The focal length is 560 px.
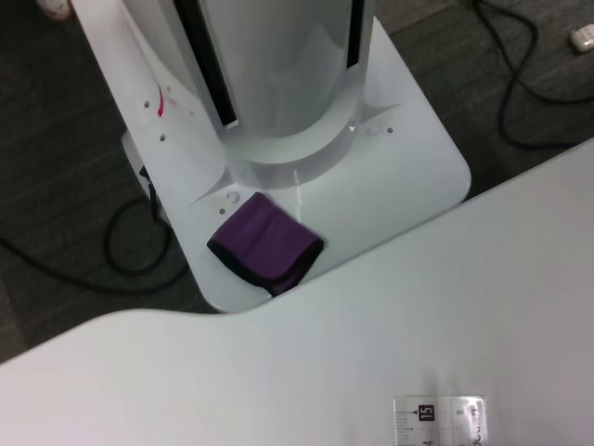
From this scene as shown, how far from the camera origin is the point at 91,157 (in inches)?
42.29

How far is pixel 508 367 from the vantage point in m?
0.210

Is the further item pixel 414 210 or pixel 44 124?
pixel 44 124

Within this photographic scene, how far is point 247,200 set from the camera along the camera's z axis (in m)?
0.767

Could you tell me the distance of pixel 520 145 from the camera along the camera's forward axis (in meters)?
1.061

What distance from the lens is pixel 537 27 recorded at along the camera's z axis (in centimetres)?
113.6

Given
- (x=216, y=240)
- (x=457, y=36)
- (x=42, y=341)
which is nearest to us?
(x=216, y=240)

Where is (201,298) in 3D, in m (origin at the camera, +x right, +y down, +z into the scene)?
(-0.179, 0.131, 0.994)

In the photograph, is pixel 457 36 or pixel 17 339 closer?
pixel 17 339

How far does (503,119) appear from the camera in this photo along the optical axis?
1076 millimetres

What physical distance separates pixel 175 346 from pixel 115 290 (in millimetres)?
842

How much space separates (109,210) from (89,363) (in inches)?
34.48

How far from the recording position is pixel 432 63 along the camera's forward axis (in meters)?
1.116

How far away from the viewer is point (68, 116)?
1101 millimetres

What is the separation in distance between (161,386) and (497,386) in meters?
0.125

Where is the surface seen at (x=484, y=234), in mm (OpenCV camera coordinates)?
(71, 4, 223)

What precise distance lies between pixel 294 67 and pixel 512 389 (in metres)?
0.423

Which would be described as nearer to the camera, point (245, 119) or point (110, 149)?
point (245, 119)

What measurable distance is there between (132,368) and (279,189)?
0.584 m

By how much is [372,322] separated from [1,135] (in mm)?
1093

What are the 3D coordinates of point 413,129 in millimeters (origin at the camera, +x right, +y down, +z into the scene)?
(158, -136, 805)

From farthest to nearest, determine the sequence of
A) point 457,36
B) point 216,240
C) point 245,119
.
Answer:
point 457,36 → point 216,240 → point 245,119

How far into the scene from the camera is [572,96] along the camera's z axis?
1087 millimetres
